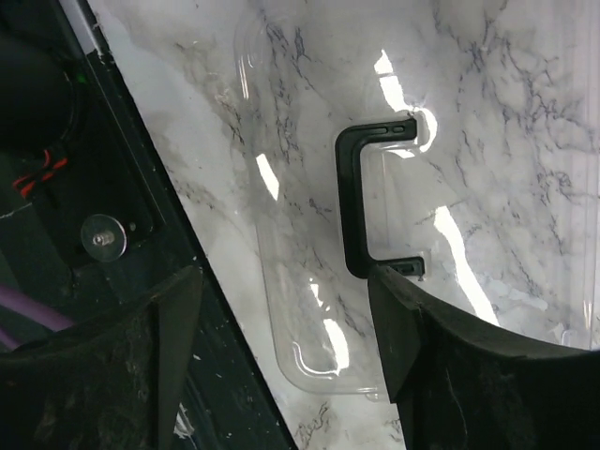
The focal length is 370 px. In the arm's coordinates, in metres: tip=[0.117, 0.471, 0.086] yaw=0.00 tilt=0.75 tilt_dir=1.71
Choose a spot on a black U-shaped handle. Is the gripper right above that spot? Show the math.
Black U-shaped handle: pixel (352, 140)
Going straight down, the gripper lands at: (303, 241)
Error right in the picture: about 0.027 m
Error up in the picture: about 0.056 m
Picture right, in the arm's axes = (cos(yaw), sin(yaw)) = (cos(0.00), sin(0.00)) = (1.000, 0.000)
Picture up, in the arm's axes = (-sin(yaw), cos(yaw)) = (0.000, 1.000)
Move = error right * picture right + error up * picture up = 0.027 * (1.000, 0.000) + 0.056 * (0.000, 1.000) = (0.027, 0.056) m
New position = tip + move = (0.117, 0.471) + (0.027, 0.056) = (0.144, 0.527) m
Distance to move = sqrt(0.027^2 + 0.056^2) = 0.062 m
Lined up (within 0.02 m)? 0.062 >= 0.02, so no
